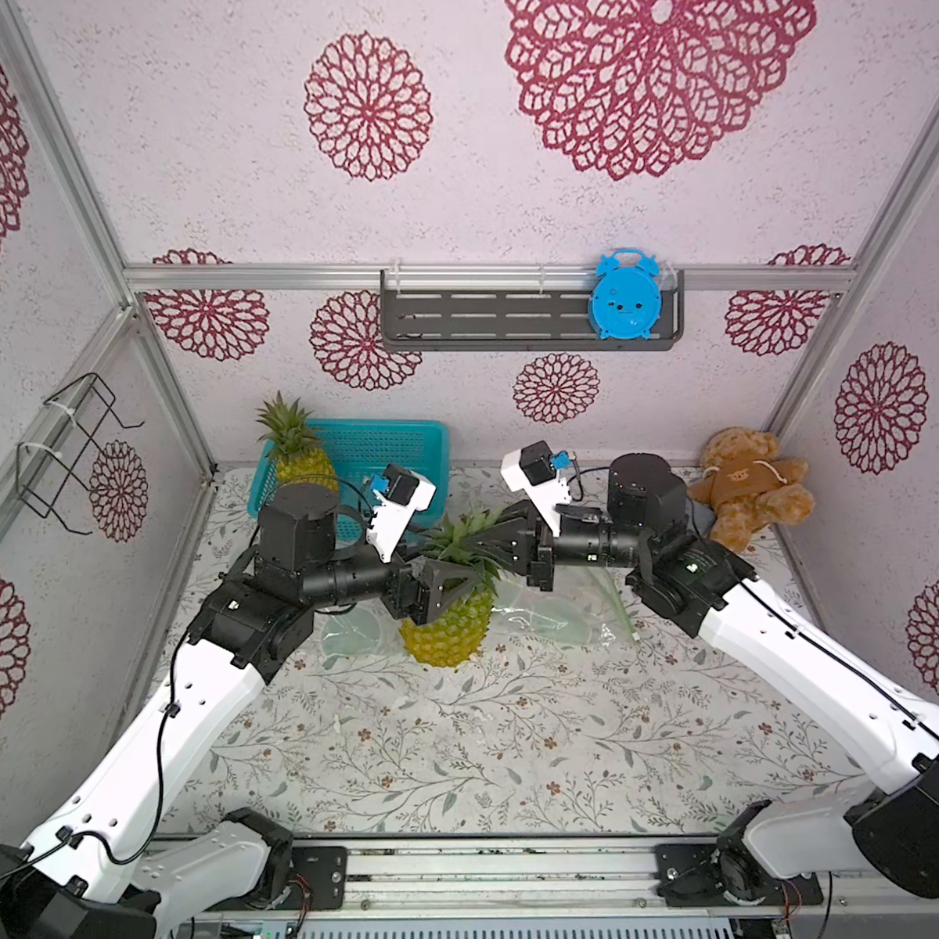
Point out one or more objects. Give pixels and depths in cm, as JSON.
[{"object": "black wire rack", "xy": [38, 470], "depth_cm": 73.4}, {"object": "metal base rail", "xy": [619, 879], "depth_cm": 76.9}, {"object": "blue alarm clock", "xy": [627, 298], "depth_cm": 90.2}, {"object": "brown teddy bear", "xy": [754, 489], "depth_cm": 107.5}]
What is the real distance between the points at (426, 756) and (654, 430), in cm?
80.6
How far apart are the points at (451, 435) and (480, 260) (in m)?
0.369
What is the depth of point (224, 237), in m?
0.911
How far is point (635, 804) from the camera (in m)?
0.818
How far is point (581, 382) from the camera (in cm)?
113.8
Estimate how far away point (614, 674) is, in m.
0.940
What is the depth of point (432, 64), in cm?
74.6
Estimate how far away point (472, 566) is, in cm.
62.4
